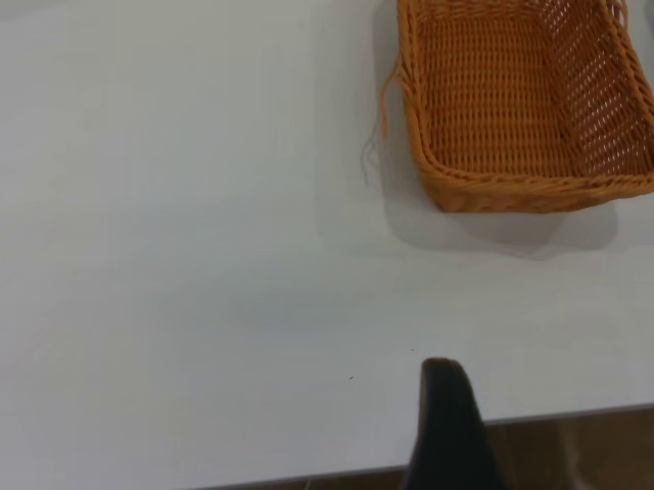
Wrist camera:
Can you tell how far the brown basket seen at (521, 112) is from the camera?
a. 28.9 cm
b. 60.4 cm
b. 60.4 cm
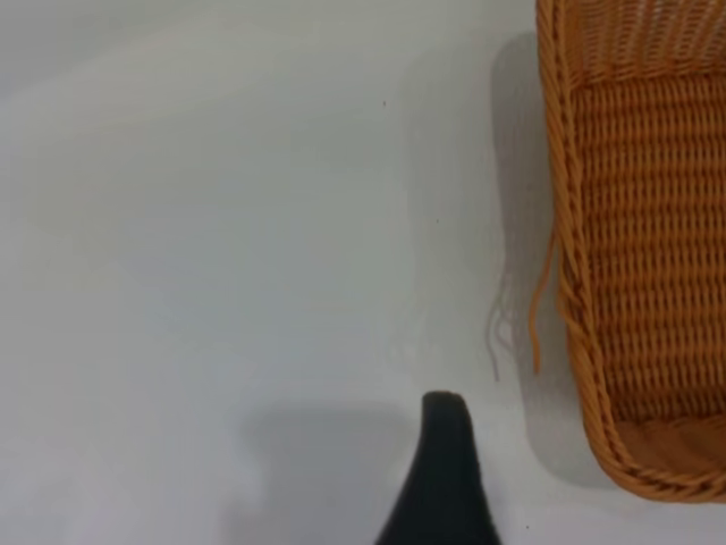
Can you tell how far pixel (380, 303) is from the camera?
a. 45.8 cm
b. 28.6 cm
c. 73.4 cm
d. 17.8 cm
a. 45.8 cm
